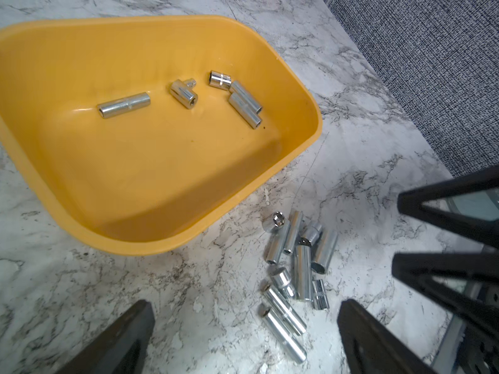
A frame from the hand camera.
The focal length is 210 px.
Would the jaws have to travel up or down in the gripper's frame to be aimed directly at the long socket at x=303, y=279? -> In the end effector's frame, pointing straight at the long socket at x=303, y=279 requires the gripper to move down.
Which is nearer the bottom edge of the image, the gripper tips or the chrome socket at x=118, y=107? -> The gripper tips are nearer the bottom of the image than the chrome socket at x=118, y=107.
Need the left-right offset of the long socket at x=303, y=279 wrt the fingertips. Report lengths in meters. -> Close to 0.056 meters to the right.
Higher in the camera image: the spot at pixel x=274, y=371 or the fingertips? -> In the camera image, the fingertips appear higher than the spot at pixel x=274, y=371.
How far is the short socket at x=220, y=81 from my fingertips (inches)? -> About 9.1 inches straight-line.
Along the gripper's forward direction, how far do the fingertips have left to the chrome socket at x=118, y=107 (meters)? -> Looks like 0.134 meters.
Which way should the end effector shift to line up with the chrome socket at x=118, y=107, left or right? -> Left, judging by the image.
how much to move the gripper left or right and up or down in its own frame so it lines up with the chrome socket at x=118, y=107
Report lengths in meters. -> Shift 0.109 meters to the left and 0.066 meters up.
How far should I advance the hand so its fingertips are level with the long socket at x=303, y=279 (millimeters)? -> Looks like 75 millimeters.
